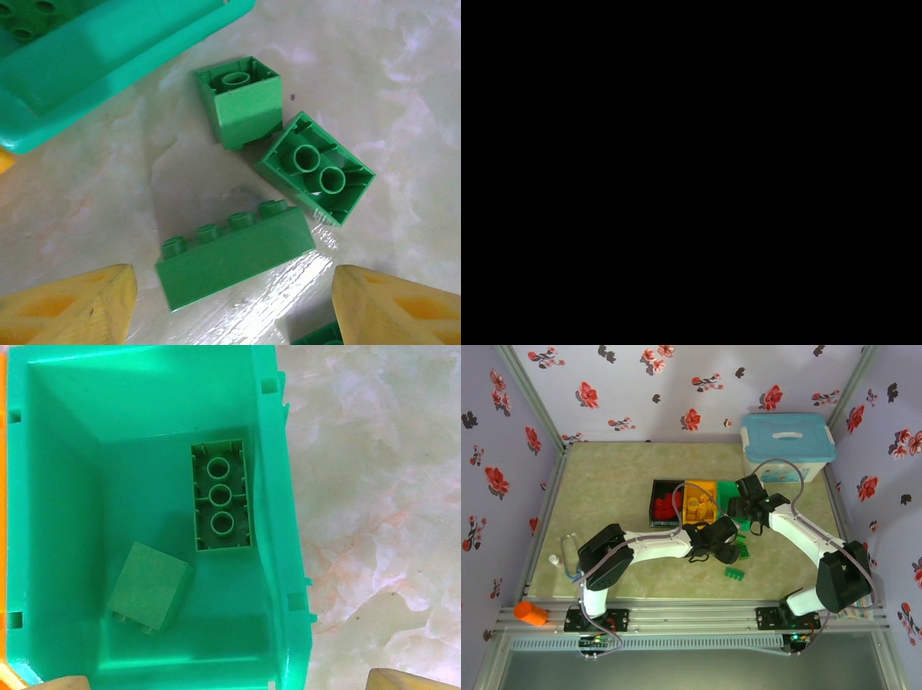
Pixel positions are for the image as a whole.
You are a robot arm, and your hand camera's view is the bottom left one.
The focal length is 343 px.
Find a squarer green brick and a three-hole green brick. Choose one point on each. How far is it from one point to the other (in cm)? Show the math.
Squarer green brick: pixel (146, 586), depth ≈ 18.0 cm
Three-hole green brick: pixel (221, 496), depth ≈ 19.8 cm
Offset in the image plane ≈ 6.4 cm
Depth offset = 19.8 − 18.0 = 1.8 cm
Total distance = √(offset in the image plane² + depth offset²) = √(6.4² + 1.8²) = 6.6 cm
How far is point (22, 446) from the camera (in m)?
0.15
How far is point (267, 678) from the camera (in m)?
0.16
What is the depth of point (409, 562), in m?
0.20
